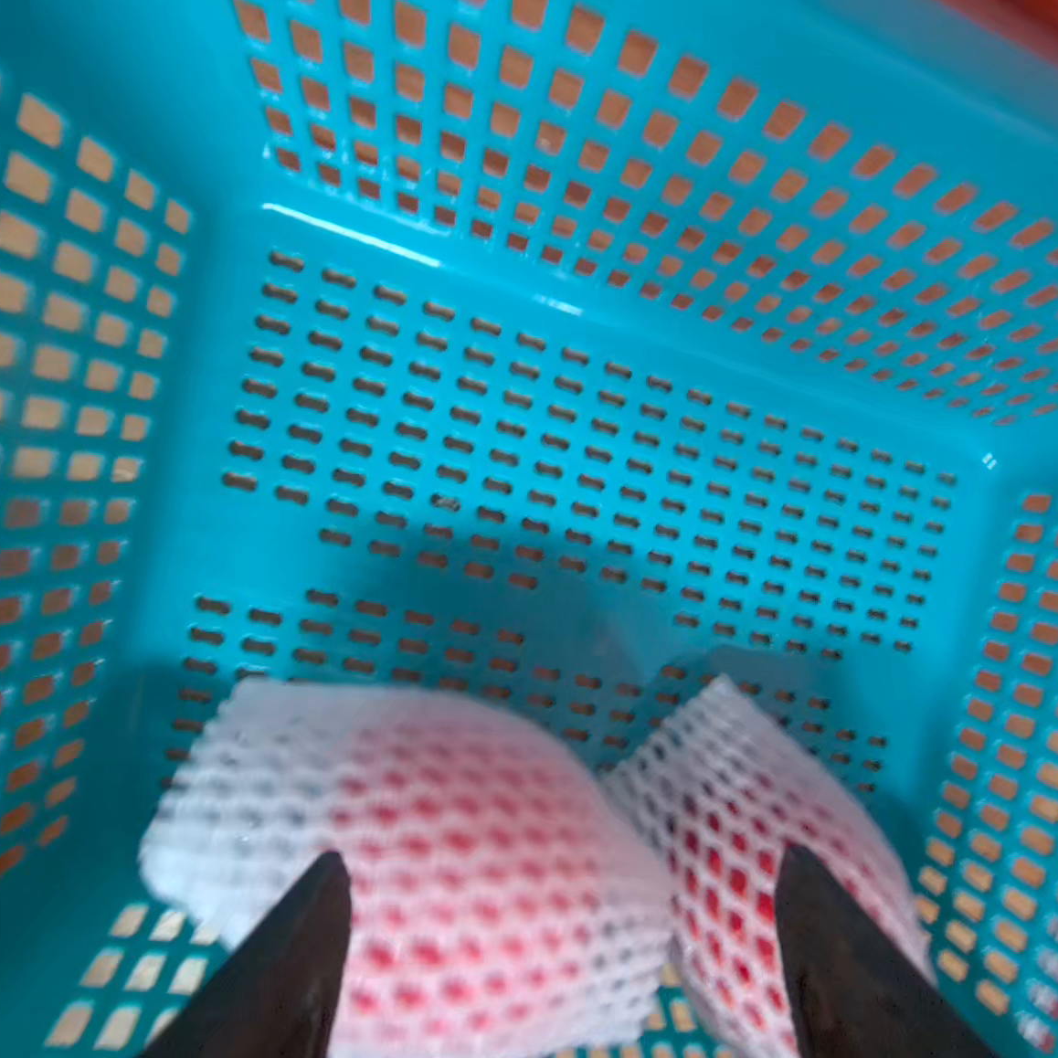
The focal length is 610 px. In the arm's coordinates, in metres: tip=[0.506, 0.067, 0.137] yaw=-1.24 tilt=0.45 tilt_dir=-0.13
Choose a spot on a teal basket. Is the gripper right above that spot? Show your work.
Teal basket: pixel (659, 282)
Spot straight below the gripper: (515, 719)
Gap right in the image ≈ 0.044 m
Gap up in the image ≈ 0.114 m
Image right, in the arm's axes = (cos(yaw), sin(yaw)) = (cos(-1.24), sin(-1.24)) = (0.325, -0.946)
Image up, in the arm's axes = (-sin(yaw), cos(yaw)) = (0.946, 0.325)
Move = gap right * image right + gap up * image up = 0.044 * (0.325, -0.946) + 0.114 * (0.946, 0.325) = (0.122, -0.005) m
Goal = tip + move = (0.506, 0.067) + (0.122, -0.005) = (0.628, 0.062) m
Distance to move = sqrt(0.122^2 + (-0.005)^2) = 0.122 m
Lined up (within 0.02 m)? 0.122 >= 0.02, so no
